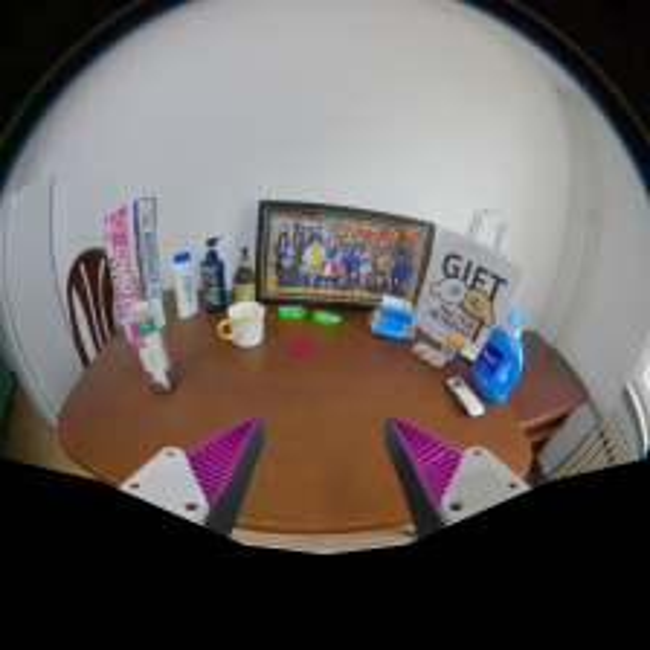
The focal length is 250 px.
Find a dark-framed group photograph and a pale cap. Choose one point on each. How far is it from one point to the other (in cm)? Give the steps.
Dark-framed group photograph: pixel (343, 253), depth ~ 81.3 cm
Pale cap: pixel (515, 320), depth ~ 49.1 cm
Gap in the image plane ~ 46.0 cm
Depth gap = 81.3 - 49.1 = 32.2 cm
Total distance = sqrt(gap in the image plane**2 + depth gap**2) = sqrt(46.0**2 + 32.2**2) = 56.2 cm
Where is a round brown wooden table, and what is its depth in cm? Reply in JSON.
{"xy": [306, 407], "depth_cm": 49.9}
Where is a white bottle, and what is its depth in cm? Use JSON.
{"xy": [184, 285], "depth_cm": 66.5}
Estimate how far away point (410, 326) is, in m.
0.753
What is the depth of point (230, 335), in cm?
63.5
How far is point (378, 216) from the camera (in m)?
0.756
